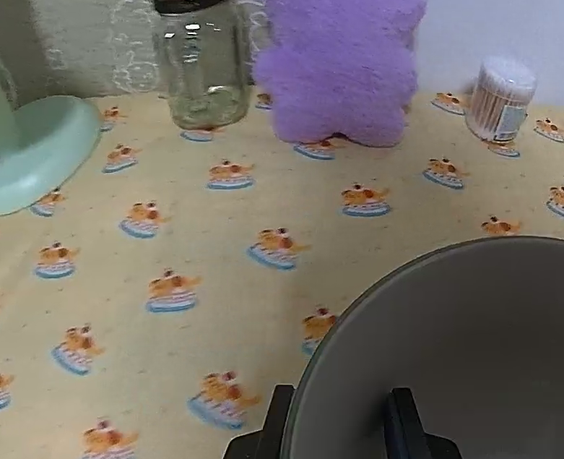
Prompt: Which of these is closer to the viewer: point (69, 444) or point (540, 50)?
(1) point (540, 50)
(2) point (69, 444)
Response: 2

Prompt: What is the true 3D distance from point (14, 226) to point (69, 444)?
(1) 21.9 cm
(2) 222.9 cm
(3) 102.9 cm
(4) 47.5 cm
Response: 1

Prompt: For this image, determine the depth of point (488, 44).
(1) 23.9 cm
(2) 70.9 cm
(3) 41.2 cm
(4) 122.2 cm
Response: 3

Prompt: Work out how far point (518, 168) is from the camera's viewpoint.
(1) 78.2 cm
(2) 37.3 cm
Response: 2

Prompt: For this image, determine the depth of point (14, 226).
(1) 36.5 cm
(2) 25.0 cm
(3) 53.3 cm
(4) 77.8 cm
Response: 1

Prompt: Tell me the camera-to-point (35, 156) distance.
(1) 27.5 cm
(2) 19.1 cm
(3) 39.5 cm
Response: 3

